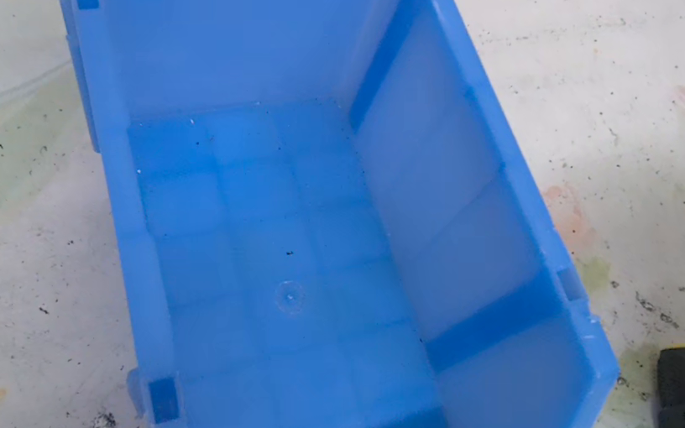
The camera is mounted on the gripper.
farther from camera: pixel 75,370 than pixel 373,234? No
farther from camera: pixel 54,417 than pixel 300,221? No
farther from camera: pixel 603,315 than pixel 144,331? Yes
